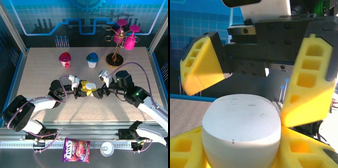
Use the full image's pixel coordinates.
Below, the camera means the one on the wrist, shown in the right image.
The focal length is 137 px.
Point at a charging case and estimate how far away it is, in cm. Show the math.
Pixel: (241, 129)
Edge pixels: (202, 131), (280, 131)
Size in pixels = 280 - 202 = 78 px
Actual size: about 3.6 cm
Distance from the camera = focal length * actual size / size in pixels = 137 * 3.6 / 78 = 6.3 cm
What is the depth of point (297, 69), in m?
0.088
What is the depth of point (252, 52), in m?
0.163
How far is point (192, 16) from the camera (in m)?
0.613
